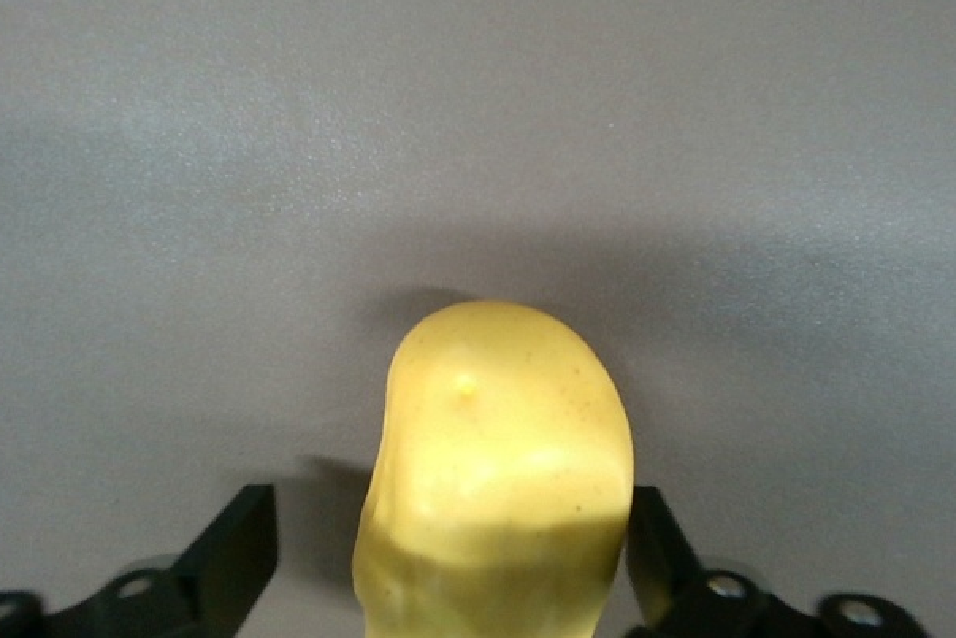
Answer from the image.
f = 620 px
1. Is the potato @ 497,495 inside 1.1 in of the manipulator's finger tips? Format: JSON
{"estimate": false}
